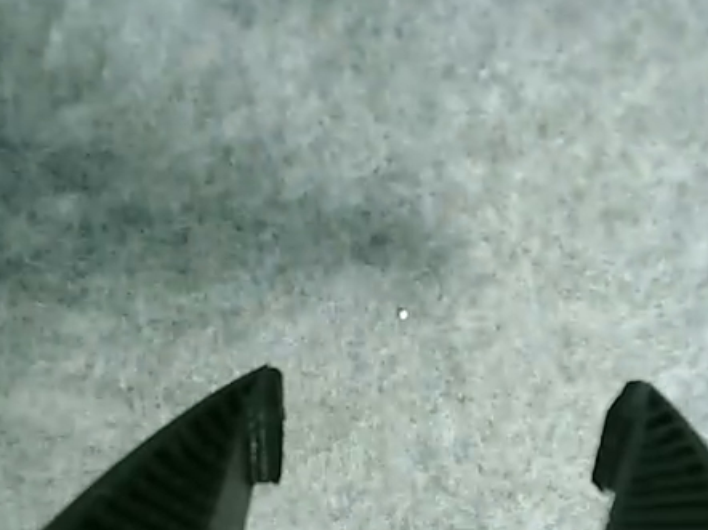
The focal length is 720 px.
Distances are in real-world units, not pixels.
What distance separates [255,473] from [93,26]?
0.089 meters

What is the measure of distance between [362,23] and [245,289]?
0.195ft

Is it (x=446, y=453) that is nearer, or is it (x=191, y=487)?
(x=191, y=487)

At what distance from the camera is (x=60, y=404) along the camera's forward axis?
0.158 meters

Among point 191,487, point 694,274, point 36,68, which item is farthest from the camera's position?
point 694,274

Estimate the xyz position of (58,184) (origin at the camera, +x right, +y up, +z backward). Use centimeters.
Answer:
(-6.0, 1.6, -14.6)

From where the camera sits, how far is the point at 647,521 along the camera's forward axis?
0.090 meters

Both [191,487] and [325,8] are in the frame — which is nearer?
[191,487]

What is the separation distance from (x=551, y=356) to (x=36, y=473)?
0.118 metres

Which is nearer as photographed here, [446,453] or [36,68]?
[36,68]

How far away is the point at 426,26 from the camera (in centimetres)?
14.2

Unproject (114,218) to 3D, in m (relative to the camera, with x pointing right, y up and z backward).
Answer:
(-0.049, 0.010, -0.148)

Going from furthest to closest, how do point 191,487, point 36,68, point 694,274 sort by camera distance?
1. point 694,274
2. point 36,68
3. point 191,487

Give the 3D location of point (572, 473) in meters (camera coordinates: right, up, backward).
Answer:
(0.051, -0.048, -0.169)

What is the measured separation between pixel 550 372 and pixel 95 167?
107mm

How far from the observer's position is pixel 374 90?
0.144 meters

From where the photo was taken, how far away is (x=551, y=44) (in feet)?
0.475

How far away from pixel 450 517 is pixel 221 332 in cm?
6.9

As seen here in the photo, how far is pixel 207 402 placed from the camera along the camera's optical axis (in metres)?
0.116

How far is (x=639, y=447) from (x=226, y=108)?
0.096m

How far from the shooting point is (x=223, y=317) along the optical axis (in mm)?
155

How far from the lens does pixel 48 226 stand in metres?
0.148

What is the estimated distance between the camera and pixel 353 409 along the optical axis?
16.2 centimetres
